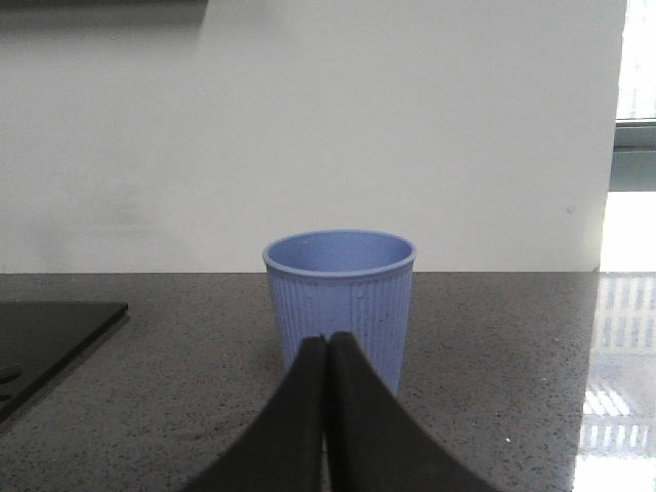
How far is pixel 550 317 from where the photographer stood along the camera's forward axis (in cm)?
42.8

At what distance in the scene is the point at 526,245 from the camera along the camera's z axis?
20.77 inches

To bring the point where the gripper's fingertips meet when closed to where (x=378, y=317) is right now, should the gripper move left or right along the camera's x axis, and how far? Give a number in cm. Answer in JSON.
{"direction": "right", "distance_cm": 2.2}

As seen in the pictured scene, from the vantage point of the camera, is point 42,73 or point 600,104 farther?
point 42,73

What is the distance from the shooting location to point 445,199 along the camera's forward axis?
0.524 m

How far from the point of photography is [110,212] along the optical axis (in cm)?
55.5

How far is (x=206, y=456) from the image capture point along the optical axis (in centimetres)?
27.2

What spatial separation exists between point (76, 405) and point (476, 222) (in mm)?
394

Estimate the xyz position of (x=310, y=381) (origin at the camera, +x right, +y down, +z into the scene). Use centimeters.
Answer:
(-0.4, 2.6, 8.9)

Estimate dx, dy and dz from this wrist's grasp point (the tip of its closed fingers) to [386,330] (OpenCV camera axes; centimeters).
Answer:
(2.7, 1.6, 13.5)

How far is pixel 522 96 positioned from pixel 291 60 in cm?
23.1

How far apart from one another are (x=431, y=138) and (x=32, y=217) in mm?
444

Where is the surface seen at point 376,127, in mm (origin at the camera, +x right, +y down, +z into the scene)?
(46, -111, 515)

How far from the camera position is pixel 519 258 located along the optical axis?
53.2 cm

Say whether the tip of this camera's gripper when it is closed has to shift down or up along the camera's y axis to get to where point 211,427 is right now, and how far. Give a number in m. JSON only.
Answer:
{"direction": "down", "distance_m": 0.081}

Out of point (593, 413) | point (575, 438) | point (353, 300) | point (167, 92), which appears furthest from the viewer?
point (167, 92)

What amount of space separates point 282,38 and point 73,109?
0.234m

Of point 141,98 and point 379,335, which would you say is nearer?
point 379,335

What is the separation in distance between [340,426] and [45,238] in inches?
23.00

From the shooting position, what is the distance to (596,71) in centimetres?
48.0

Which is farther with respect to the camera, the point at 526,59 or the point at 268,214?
the point at 268,214

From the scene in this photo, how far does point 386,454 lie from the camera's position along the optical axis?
0.069m

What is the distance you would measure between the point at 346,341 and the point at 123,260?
518 millimetres

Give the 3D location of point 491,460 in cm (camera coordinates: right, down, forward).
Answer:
(8.3, 11.7, 26.4)

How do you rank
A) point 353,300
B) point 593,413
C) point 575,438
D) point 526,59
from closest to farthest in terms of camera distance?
1. point 353,300
2. point 575,438
3. point 593,413
4. point 526,59

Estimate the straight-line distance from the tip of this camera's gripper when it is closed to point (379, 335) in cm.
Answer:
13.6

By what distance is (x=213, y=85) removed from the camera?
52.1cm
